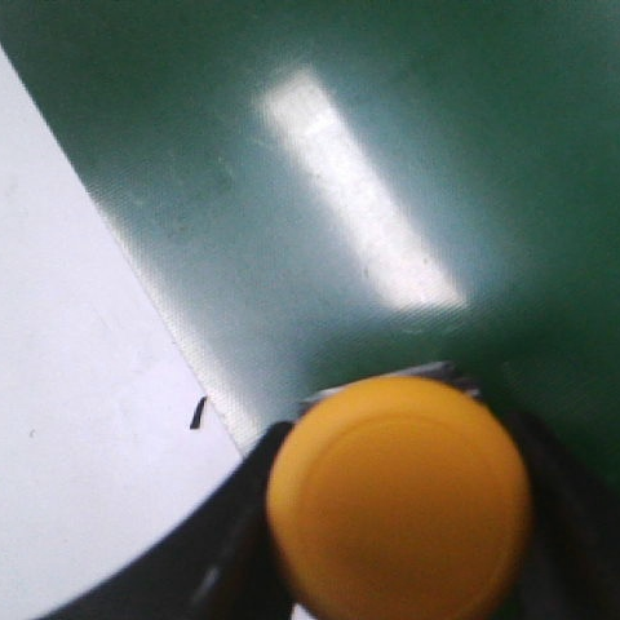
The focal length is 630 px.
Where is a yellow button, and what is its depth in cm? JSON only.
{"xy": [398, 485], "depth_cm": 8.5}
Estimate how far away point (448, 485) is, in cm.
8.5
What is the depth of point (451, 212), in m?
0.166
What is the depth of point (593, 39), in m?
0.166
